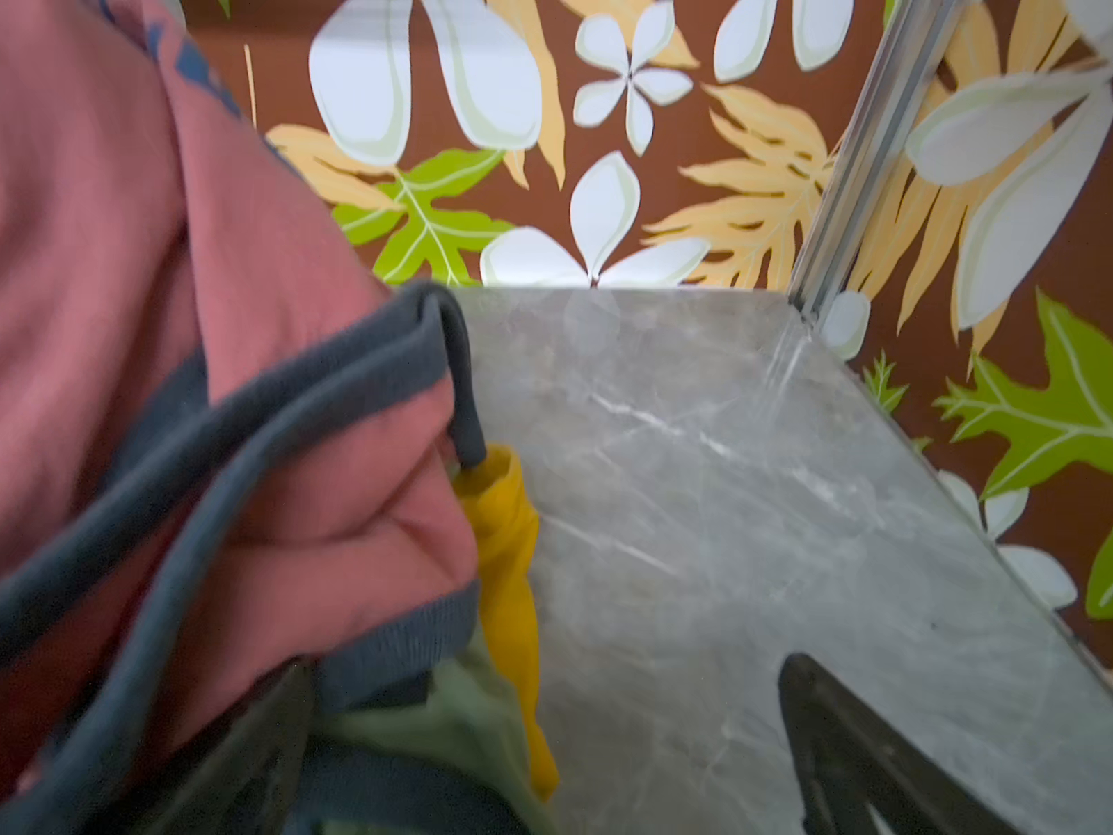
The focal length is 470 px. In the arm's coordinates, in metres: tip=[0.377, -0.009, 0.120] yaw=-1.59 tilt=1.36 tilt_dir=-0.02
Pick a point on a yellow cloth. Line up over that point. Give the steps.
Yellow cloth: pixel (504, 564)
Spot straight below the gripper: (533, 775)
Offset right in the image ~ -0.011 m
Offset up in the image ~ 0.074 m
Image right, in the arm's axes = (cos(yaw), sin(yaw)) = (cos(-1.59), sin(-1.59)) = (-0.019, -1.000)
Image up, in the arm's axes = (-sin(yaw), cos(yaw)) = (1.000, -0.019)
Move = offset right * image right + offset up * image up = -0.011 * (-0.019, -1.000) + 0.074 * (1.000, -0.019) = (0.074, 0.010) m
New position = tip + move = (0.377, -0.009) + (0.074, 0.010) = (0.451, 0.001) m
Distance to move = sqrt(0.074**2 + 0.010**2) = 0.075 m
Lined up before moving (within 0.02 m)? 0.075 >= 0.02, so no
